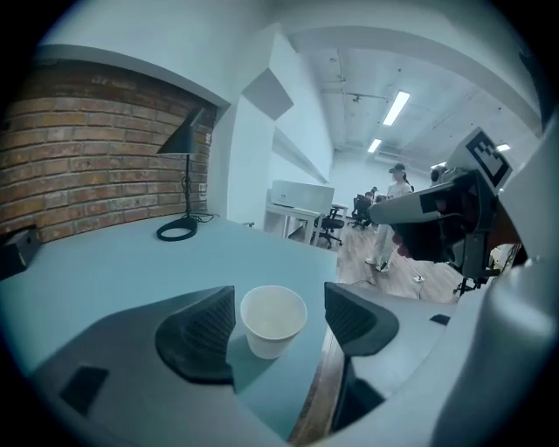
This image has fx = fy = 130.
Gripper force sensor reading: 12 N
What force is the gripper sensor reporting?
12 N
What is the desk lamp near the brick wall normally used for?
It is normally used to light up a work area.
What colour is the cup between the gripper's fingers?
The cup is white.
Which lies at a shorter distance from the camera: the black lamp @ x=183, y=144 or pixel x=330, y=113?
the black lamp @ x=183, y=144
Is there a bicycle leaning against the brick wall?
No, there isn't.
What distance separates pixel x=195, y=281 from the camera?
0.24m
